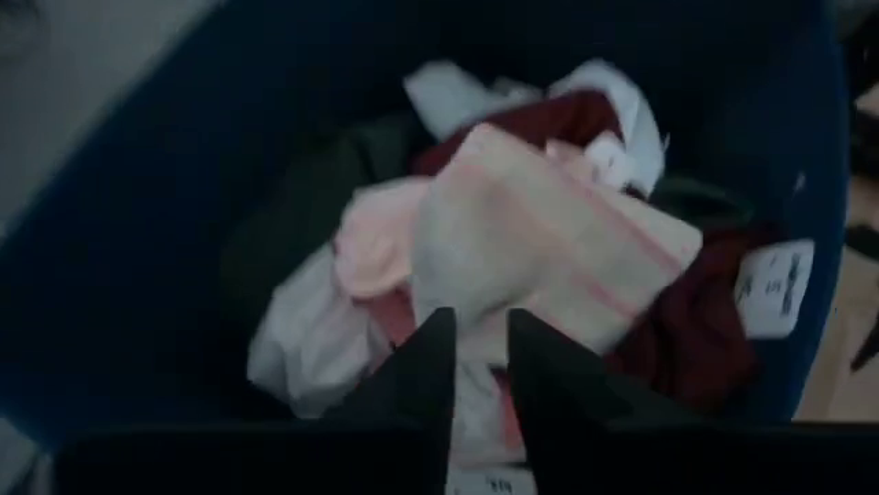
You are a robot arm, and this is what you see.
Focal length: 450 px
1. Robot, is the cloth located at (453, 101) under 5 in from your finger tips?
Nope.
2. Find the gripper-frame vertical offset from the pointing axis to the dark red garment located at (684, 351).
Down: 1.8 in.
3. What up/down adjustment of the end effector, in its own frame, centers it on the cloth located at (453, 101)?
Up: 1.9 in.
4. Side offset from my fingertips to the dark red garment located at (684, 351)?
Right: 3.5 in.
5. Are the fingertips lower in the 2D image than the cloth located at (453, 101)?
Yep.
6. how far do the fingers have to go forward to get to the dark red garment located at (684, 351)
Approx. 2.5 in.
